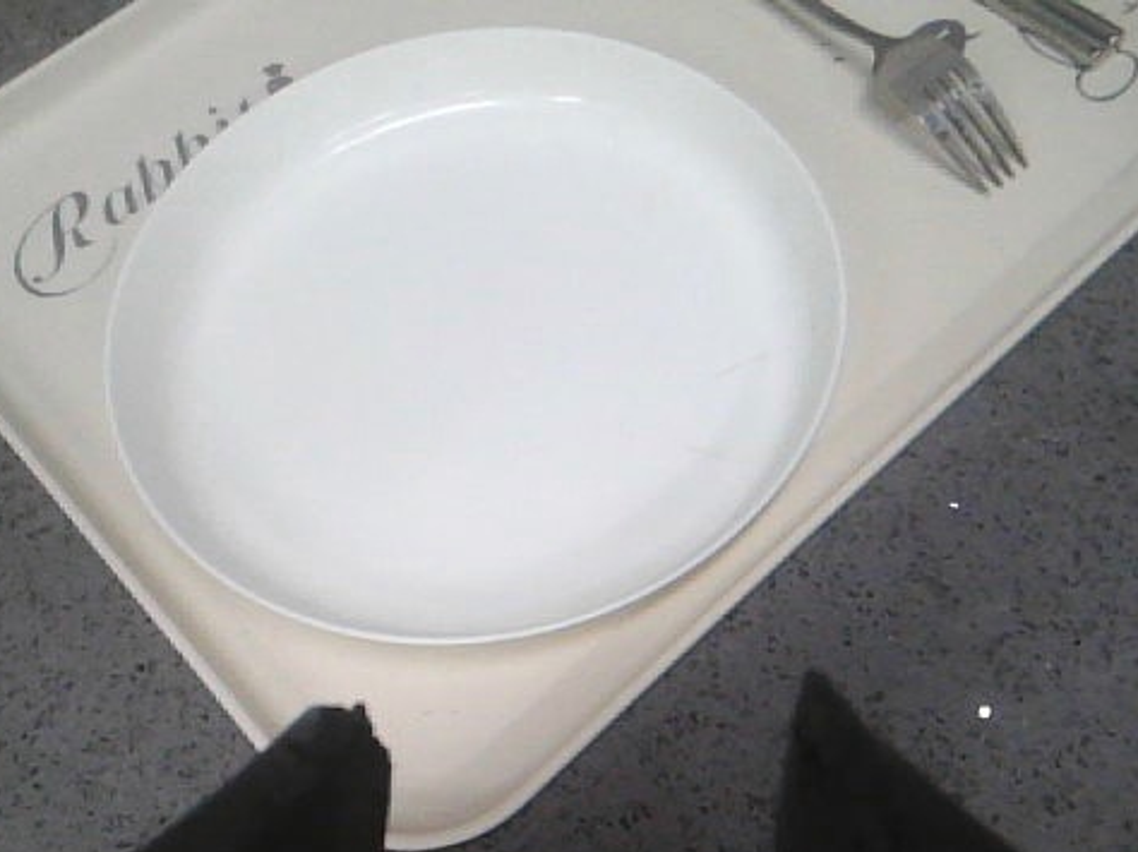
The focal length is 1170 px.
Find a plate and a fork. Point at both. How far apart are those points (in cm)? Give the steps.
Plate: at (476, 334), depth ~ 31.0 cm
Fork: at (925, 78), depth ~ 33.4 cm
Difference in the image plane ~ 14.6 cm
Depth difference = 33.4 - 31.0 = 2.4 cm
Distance = sqrt(difference in the image plane**2 + depth difference**2) = sqrt(14.6**2 + 2.4**2) = 14.8 cm
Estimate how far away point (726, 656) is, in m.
0.269
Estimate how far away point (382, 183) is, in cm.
33.4
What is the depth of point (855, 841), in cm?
9.8
